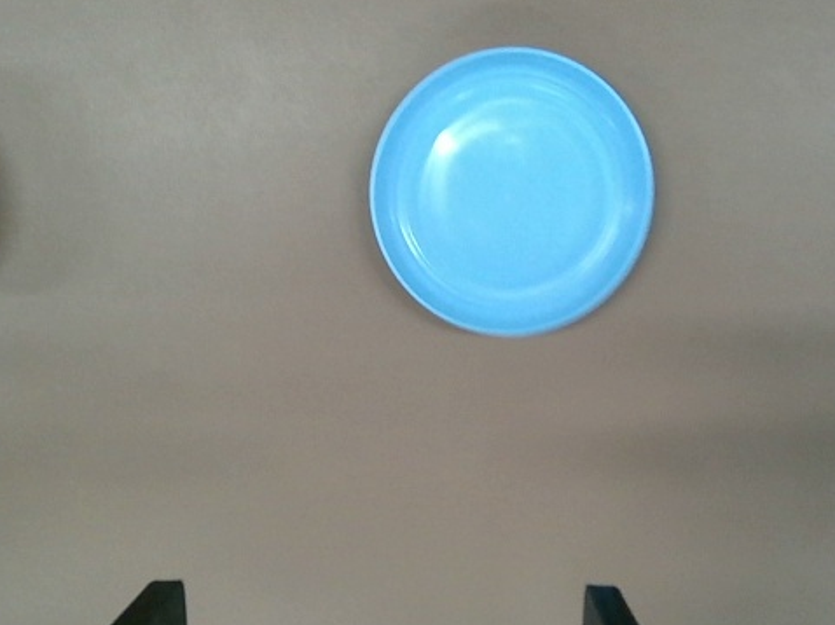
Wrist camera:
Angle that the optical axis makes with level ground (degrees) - 78°
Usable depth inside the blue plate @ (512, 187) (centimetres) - 1.5 cm
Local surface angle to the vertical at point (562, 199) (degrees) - 88°
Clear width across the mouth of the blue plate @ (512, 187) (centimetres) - 18.4 cm
